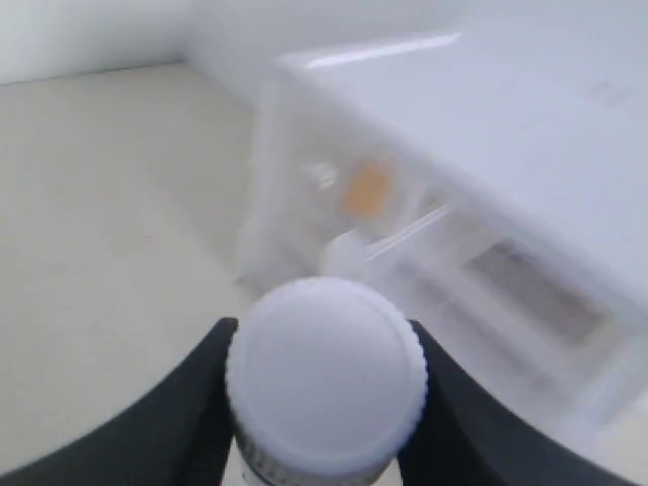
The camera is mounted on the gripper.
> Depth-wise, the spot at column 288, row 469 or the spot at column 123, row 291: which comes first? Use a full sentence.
Looking at the spot at column 288, row 469 and the spot at column 123, row 291, the camera sits closer to the spot at column 288, row 469.
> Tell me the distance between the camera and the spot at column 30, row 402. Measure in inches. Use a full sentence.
The distance between the lens and the spot at column 30, row 402 is 16.4 in.
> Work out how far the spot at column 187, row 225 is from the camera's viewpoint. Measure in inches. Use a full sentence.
Looking through the camera, the spot at column 187, row 225 is about 25.4 in away.
